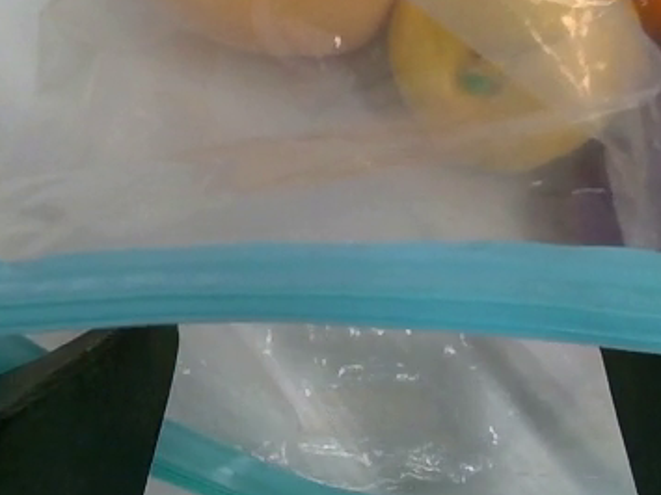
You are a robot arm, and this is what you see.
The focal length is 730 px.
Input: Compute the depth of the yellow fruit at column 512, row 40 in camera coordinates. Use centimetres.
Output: Roughly 17.6cm.
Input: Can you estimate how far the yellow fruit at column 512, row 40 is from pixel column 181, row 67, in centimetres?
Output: Looks like 9.1cm.
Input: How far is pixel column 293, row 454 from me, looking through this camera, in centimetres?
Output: I'd say 18.8cm.
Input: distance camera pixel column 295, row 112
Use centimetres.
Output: 20.3cm.
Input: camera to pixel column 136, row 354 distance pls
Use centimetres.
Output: About 13.1cm.
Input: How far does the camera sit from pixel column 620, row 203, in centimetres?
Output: It's about 18.7cm away.
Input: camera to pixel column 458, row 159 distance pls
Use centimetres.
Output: Around 19.7cm.
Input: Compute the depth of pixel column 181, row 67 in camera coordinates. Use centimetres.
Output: 20.5cm, roughly.
